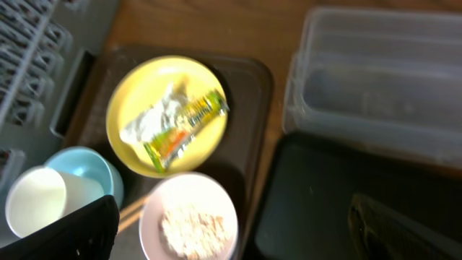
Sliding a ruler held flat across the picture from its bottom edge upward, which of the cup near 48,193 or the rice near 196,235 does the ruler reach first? the rice
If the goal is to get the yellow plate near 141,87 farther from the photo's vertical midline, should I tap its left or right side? right
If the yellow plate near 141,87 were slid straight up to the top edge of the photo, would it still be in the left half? yes
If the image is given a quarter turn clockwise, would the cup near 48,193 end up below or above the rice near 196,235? above
